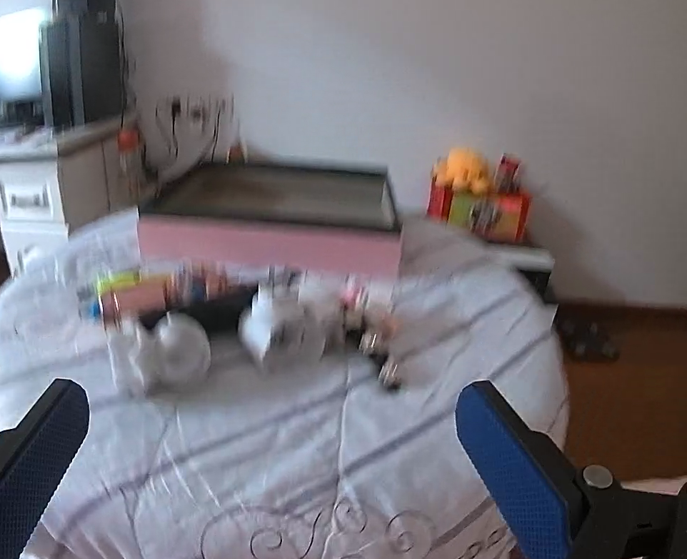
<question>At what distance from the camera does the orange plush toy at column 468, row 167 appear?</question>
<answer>Approximately 4.4 ft.</answer>
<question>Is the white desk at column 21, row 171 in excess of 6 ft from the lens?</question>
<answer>No.</answer>
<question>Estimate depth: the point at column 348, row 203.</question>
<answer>Approximately 2.1 ft.</answer>
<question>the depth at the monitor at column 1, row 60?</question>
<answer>Approximately 3.7 ft.</answer>
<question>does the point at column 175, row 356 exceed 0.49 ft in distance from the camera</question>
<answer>Yes.</answer>
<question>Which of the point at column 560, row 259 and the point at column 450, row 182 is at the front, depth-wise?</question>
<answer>The point at column 450, row 182.</answer>
